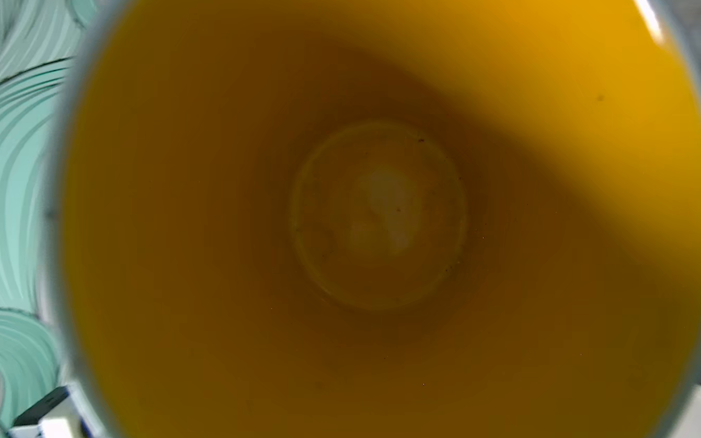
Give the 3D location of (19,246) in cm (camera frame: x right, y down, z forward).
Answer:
(-49.8, 3.7, 59.2)

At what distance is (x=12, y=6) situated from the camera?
1.857 feet

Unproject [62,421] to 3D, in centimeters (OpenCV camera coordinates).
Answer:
(-16.0, 10.6, 22.0)

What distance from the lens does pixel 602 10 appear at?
0.147 ft

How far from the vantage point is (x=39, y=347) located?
61.4cm

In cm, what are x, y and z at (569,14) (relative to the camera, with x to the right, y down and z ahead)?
(3.2, -2.8, 4.8)

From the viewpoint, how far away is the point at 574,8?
47 mm

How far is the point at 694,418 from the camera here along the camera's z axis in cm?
21.9

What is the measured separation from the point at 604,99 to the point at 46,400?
0.31 metres

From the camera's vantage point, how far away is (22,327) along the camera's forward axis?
60.4 cm

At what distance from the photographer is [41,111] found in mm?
589

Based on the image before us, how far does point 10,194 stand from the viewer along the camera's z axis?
1.913 ft

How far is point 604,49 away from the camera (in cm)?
4.8
